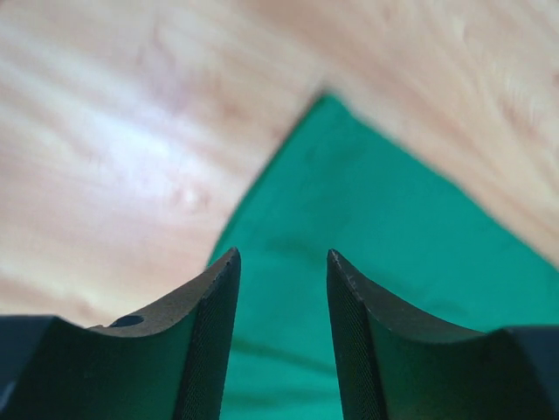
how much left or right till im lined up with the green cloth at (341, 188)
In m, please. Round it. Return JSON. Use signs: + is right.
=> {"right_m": 0.04}
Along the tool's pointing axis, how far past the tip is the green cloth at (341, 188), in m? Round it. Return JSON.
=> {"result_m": 0.09}
